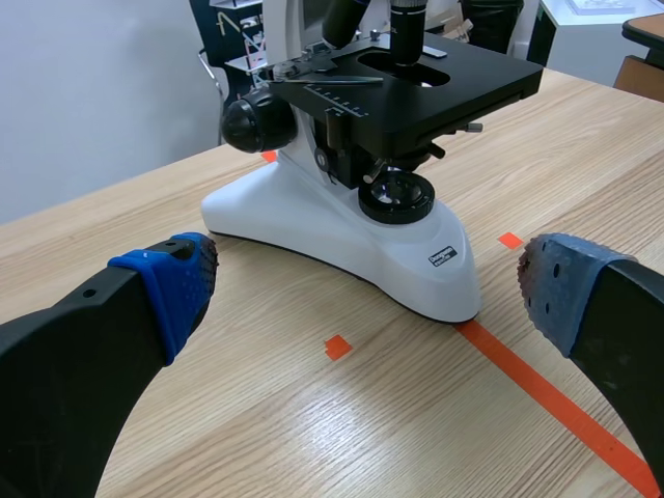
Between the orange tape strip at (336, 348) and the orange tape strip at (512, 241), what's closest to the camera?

orange tape strip at (336, 348)

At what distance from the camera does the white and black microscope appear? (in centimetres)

23.3

